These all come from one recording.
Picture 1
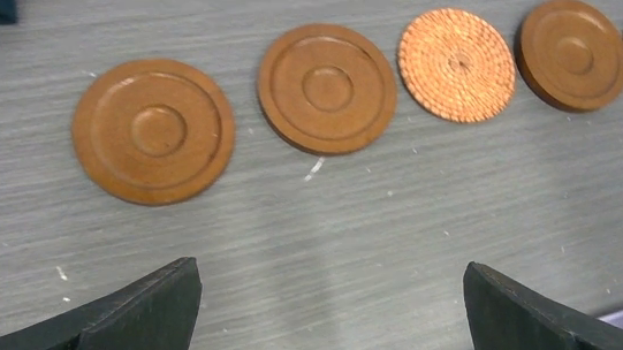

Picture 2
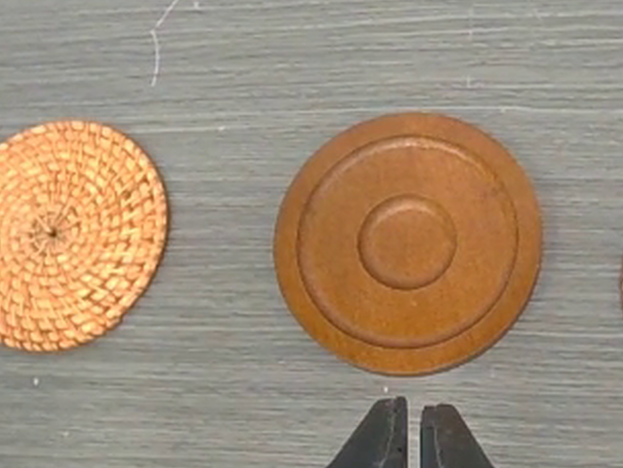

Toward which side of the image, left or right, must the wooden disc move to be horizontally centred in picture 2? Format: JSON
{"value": "left"}
